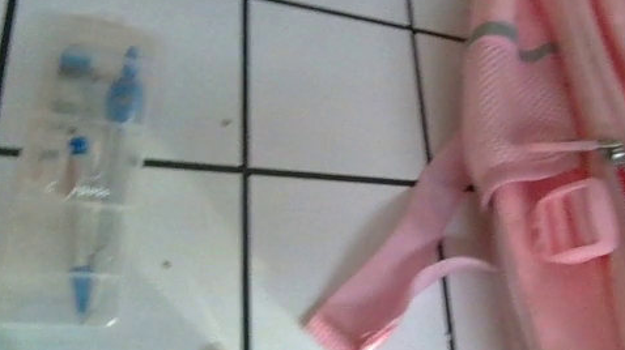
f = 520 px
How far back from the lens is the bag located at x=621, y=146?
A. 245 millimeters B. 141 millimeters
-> A. 245 millimeters
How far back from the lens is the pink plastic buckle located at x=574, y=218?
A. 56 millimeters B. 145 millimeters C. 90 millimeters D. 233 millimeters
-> D. 233 millimeters
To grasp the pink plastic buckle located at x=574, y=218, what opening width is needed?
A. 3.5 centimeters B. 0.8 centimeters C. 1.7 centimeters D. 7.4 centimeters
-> A. 3.5 centimeters
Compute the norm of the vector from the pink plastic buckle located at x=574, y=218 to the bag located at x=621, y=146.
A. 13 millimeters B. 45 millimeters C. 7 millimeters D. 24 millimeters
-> B. 45 millimeters
